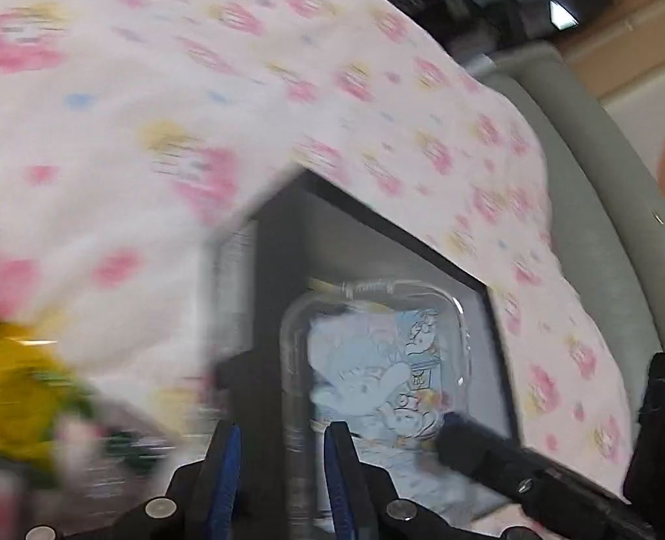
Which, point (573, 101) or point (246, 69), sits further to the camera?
point (573, 101)

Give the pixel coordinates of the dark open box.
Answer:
(387,219)

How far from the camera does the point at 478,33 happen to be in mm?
1809

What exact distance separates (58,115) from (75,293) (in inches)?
5.47

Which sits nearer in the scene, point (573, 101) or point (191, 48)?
point (191, 48)

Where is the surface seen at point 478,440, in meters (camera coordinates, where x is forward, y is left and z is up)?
(0.131, -0.055, -0.059)

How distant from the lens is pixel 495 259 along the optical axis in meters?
0.714

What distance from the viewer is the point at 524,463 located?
0.121 m

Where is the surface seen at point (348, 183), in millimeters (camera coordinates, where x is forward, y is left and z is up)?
(518, -23, 113)

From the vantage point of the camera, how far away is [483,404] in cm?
40.8

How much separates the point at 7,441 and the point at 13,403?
19mm

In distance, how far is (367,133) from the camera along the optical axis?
0.645 metres

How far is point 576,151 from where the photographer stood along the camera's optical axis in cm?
106.8

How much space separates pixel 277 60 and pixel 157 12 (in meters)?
0.202

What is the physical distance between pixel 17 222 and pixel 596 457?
812 millimetres

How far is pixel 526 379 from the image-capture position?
57.9 cm

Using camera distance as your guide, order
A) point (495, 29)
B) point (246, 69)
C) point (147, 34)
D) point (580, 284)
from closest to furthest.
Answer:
point (147, 34) → point (246, 69) → point (580, 284) → point (495, 29)

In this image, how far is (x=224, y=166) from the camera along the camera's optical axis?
1.098 feet

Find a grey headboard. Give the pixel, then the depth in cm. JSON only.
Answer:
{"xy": [590, 167], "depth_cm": 102.4}
